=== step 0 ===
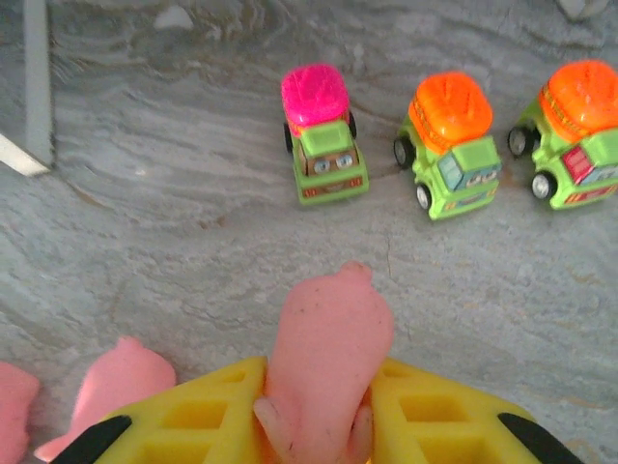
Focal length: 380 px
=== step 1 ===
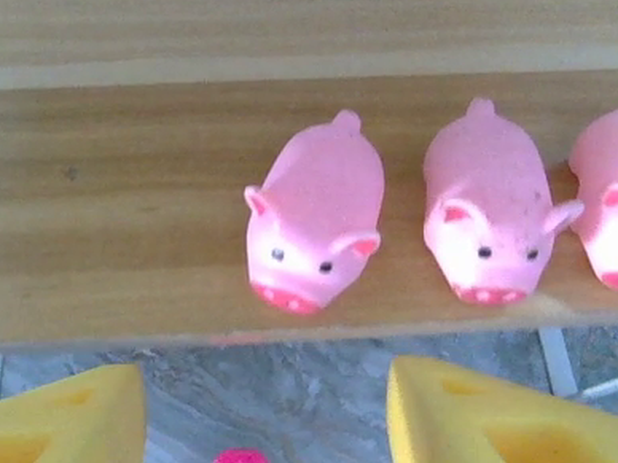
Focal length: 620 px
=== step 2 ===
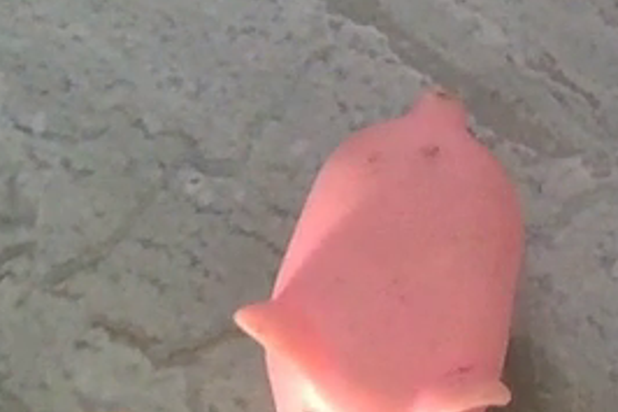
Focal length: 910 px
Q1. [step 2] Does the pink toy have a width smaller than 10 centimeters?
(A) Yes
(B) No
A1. A

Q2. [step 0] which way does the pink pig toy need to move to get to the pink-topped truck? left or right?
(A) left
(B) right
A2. B

